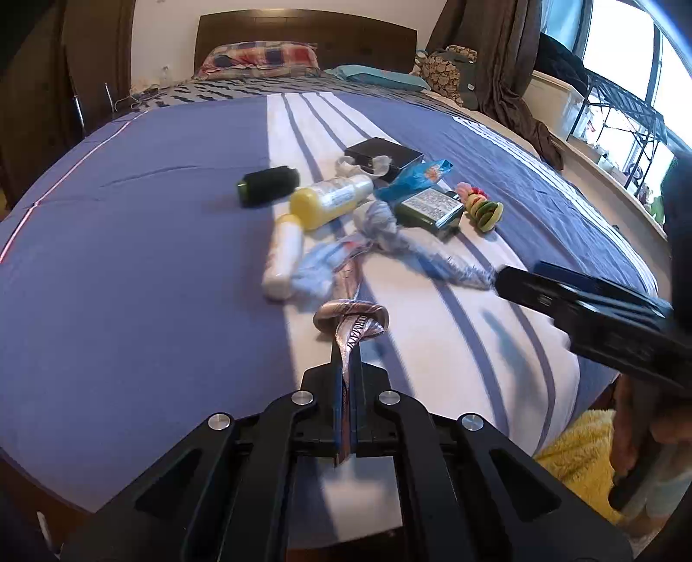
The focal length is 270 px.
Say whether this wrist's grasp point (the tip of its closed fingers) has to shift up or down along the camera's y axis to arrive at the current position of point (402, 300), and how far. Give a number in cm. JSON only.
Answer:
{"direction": "up", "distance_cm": 2.2}

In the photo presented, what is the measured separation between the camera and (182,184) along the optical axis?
0.730 feet

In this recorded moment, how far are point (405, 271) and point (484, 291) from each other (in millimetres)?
59

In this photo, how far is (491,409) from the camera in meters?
0.12

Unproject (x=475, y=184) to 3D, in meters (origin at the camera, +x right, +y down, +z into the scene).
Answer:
(0.169, -0.124, 0.308)

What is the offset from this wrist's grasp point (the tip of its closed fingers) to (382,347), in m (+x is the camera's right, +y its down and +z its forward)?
(0.019, 0.001, 0.004)

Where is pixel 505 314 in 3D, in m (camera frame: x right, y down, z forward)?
(0.108, 0.024, 0.157)

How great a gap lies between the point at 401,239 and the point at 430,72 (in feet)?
5.98

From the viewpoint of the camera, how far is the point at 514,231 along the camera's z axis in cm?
23.7

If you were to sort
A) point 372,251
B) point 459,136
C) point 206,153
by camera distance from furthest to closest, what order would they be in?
point 459,136
point 206,153
point 372,251

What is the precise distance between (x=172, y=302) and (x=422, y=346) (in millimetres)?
146

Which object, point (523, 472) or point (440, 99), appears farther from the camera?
point (440, 99)

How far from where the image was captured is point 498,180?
13.81 inches

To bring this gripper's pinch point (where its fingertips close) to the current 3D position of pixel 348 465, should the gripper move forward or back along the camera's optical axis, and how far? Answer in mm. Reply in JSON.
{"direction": "back", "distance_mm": 35}

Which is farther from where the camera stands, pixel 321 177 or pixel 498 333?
pixel 321 177

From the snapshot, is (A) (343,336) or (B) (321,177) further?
(B) (321,177)

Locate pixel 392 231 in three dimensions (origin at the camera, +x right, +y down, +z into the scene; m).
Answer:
(0.031, -0.032, 0.176)

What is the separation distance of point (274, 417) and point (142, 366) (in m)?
0.09

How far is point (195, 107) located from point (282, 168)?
55.1cm

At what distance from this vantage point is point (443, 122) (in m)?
0.64

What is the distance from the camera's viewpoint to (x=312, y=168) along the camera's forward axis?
27.1 cm

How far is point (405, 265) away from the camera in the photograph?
0.590 feet

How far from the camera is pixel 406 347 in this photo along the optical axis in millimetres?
136

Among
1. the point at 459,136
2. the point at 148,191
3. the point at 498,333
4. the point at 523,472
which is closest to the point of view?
the point at 523,472

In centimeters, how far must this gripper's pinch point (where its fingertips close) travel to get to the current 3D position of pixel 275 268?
5.7

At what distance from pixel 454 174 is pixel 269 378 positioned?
332 millimetres

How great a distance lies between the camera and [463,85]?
3.870ft
